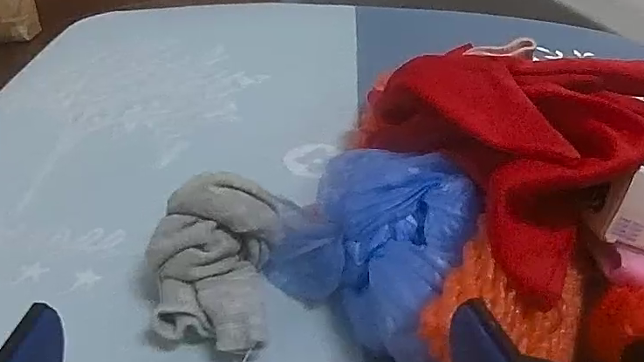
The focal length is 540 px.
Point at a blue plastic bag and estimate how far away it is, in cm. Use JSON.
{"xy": [388, 223], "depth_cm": 18.6}
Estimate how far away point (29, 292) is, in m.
0.22
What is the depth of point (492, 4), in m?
0.87
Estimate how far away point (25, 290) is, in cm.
21.8
